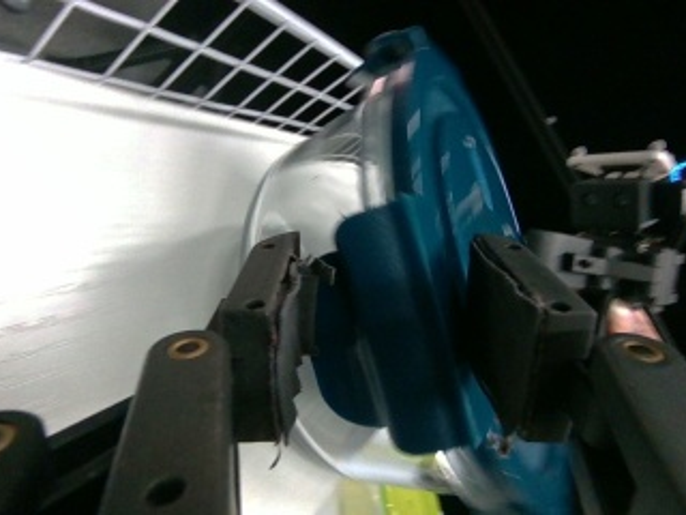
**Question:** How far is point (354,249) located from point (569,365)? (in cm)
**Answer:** 4.5

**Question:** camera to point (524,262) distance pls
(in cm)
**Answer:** 9.2

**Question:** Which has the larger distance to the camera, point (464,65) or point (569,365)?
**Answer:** point (464,65)

